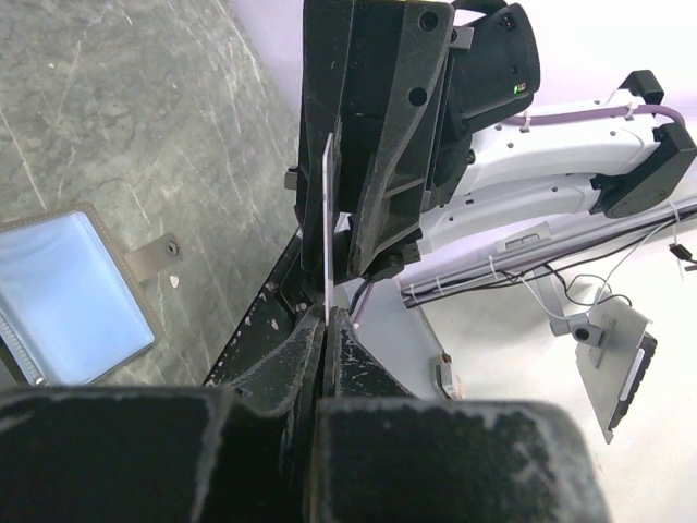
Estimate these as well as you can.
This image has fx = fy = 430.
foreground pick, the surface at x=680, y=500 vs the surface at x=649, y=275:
the surface at x=649, y=275
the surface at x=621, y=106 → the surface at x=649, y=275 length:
0.646 m
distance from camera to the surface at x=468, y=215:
0.448 m
